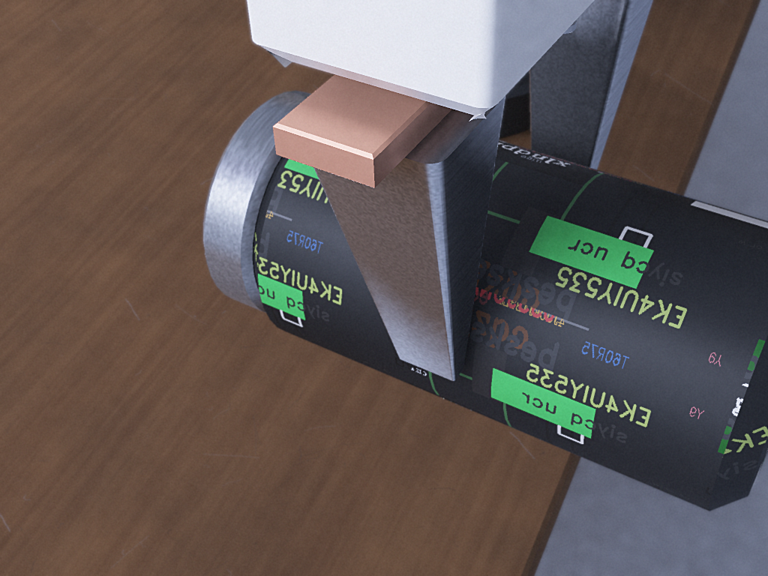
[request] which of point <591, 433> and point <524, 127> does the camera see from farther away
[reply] Point <524, 127>
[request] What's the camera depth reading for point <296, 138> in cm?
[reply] Roughly 15.1 cm
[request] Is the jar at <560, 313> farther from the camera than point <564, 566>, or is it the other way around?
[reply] Point <564, 566>
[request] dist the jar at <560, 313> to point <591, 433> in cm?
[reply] Roughly 2.7 cm
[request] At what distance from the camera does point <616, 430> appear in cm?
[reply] Roughly 20.6 cm
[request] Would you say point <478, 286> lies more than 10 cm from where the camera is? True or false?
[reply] True
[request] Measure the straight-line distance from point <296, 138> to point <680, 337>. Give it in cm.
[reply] Roughly 8.8 cm
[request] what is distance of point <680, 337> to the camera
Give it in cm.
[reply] Roughly 19.5 cm
